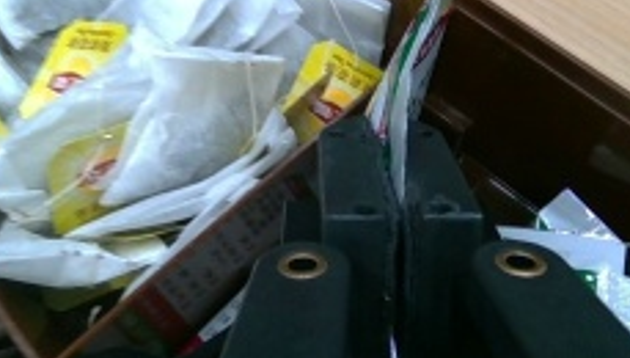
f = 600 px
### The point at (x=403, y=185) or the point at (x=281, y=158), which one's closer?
point at (x=403, y=185)

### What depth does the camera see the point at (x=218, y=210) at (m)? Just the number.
0.135

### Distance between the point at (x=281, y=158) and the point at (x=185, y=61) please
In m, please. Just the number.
0.034

